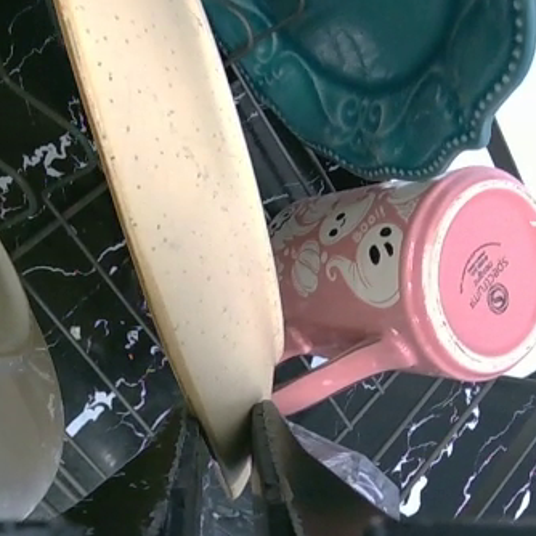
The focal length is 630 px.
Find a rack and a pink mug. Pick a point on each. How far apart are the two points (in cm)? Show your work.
Rack: pixel (47, 215), depth ≈ 29.3 cm
Pink mug: pixel (422, 276), depth ≈ 22.8 cm
Gap across the image ≈ 15.9 cm
Depth gap = 29.3 - 22.8 = 6.5 cm
Straight-line distance = √(gap across the image² + depth gap²) = √(15.9² + 6.5²) = 17.2 cm
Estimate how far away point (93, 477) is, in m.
0.31
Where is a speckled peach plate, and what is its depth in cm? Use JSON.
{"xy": [129, 8], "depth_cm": 9.7}
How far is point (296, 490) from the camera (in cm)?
8.8
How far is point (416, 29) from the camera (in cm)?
18.1
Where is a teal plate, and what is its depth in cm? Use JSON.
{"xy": [405, 52], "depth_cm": 19.4}
